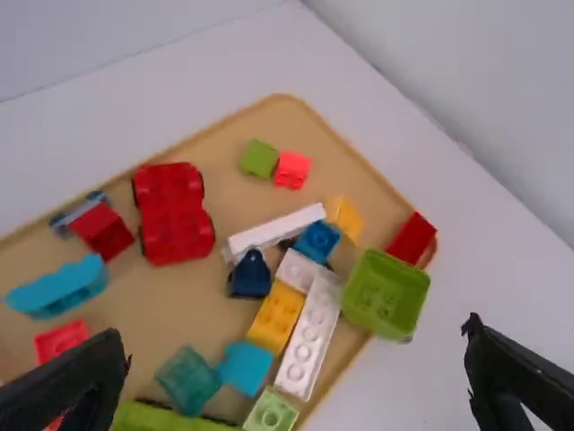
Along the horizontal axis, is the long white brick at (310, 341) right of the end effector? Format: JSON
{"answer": true}
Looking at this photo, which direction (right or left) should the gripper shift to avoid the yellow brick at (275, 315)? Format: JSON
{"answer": "right"}
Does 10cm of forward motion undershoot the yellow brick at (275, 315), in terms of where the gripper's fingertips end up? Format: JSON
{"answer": true}
